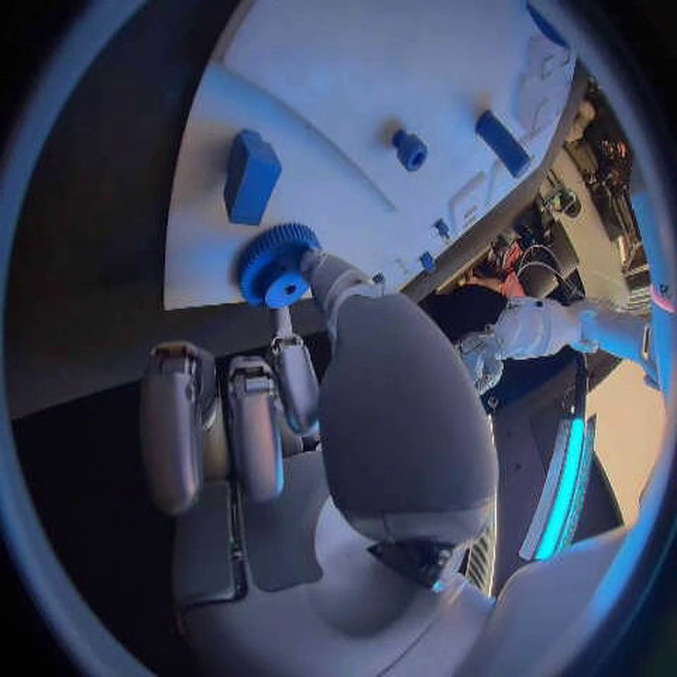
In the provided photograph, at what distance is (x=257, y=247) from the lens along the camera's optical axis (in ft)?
0.330

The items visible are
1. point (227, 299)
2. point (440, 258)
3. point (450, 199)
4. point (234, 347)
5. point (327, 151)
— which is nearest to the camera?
point (327, 151)

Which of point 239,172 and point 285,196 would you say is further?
point 285,196

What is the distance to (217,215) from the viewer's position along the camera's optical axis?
0.249 feet

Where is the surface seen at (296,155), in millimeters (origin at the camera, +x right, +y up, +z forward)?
(-16, 65, 69)

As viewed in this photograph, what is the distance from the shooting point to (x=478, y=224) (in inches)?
11.08

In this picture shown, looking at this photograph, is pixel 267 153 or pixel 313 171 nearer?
pixel 267 153

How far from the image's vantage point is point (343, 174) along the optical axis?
8.8cm

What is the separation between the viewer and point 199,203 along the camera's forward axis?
2.59 inches

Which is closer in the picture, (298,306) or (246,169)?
(246,169)

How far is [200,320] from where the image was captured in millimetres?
138

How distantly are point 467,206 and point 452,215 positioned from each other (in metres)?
0.023

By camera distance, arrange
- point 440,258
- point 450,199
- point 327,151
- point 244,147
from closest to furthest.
1. point 244,147
2. point 327,151
3. point 450,199
4. point 440,258

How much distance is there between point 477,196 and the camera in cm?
16.7

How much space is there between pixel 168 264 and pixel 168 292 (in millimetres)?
21

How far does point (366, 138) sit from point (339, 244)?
82 millimetres

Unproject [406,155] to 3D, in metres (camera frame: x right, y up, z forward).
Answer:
(0.034, 0.068, 0.069)

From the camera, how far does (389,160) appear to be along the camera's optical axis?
3.34 inches

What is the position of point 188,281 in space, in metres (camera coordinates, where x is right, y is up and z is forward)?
(-0.088, 0.028, 0.096)

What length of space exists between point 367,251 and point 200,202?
151mm

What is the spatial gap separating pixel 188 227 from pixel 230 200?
3.7cm

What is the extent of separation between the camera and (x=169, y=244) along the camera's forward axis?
71 millimetres

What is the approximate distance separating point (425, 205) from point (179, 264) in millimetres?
198
